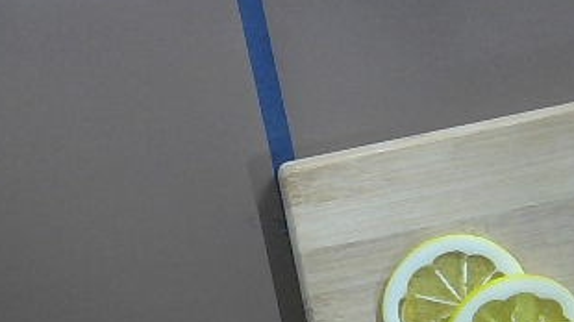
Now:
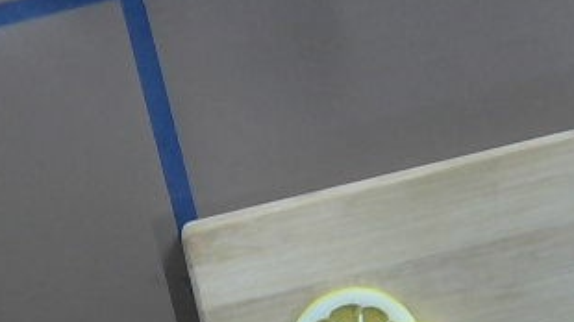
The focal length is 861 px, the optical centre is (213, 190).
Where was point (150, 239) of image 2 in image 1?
[245, 179]
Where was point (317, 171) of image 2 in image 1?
[423, 112]
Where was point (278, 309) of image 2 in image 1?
[379, 254]
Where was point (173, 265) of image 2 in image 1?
[268, 206]
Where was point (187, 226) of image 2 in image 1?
[285, 166]
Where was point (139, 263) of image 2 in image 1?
[234, 204]
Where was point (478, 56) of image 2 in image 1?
out of view
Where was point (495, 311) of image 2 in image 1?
out of view
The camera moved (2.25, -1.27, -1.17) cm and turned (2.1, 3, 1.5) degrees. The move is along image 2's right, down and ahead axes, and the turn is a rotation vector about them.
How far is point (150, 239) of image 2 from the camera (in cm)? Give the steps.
In image 1: (245, 179)
Lens distortion: small
With the camera's turn undone = (245, 179) rotated by (-2.1, -3, -1.5) degrees = (200, 210)
Shift in x = 200 − 150 = 50 px
Pixels from centre = 200 − 213 = -13 px
Depth = (focal length × move right − pixels from centre × move ahead) / shift = (861 × 2.25 − (-13) × (-1.17)) / 50 = (1937.25 − 15.21) / 50 = 1922.04 / 50 = 38.4 cm
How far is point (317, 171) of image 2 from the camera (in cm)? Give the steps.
In image 1: (423, 112)
Lens distortion: small
With the camera's turn undone = (423, 112) rotated by (-2.1, -3, -1.5) degrees = (374, 140)
Shift in x = 374 − 317 = 57 px
Pixels from centre = 374 − 213 = 161 px
Depth = (focal length × move right − pixels from centre × move ahead) / shift = (861 × 2.25 − 161 × (-1.17)) / 57 = (1937.25 − (-188.37)) / 57 = 2125.62 / 57 = 37.3 cm
